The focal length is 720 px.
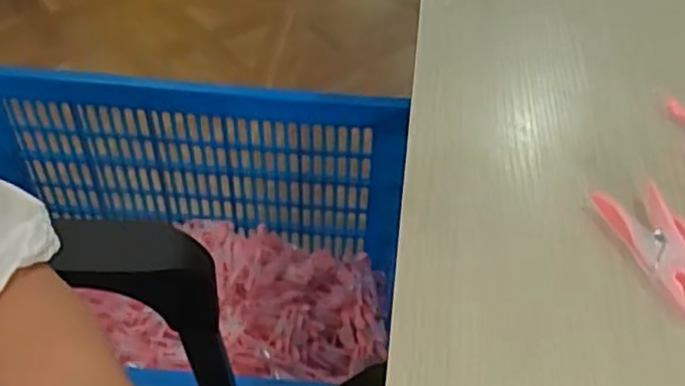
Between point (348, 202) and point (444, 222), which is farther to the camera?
point (348, 202)

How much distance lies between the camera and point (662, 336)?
1.057 feet

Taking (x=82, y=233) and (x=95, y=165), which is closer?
(x=82, y=233)

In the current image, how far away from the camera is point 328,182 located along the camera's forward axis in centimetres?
109.2

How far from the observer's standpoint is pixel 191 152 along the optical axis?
3.539 feet

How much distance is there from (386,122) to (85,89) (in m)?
0.420

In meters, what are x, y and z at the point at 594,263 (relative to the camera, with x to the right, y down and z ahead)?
(0.122, 0.035, 0.347)

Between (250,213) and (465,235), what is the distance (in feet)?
2.727

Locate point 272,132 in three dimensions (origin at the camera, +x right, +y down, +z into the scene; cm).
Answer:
(-9.8, -8.5, 102.7)

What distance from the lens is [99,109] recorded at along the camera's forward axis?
3.443ft

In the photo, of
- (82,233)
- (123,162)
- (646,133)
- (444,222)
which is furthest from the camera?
(123,162)

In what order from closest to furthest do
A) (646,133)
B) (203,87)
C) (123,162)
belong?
(646,133)
(203,87)
(123,162)

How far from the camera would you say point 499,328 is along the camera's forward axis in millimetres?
324

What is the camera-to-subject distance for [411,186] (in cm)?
36.8

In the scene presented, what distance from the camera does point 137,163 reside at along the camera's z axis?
1112mm

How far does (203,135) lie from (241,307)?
0.252 meters

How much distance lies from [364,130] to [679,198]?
0.649m

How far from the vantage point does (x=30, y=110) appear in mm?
1024

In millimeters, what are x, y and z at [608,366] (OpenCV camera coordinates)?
(116, 76, 311)

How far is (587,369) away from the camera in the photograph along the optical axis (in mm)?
309

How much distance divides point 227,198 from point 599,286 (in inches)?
33.75

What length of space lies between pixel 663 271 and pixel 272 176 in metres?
0.811
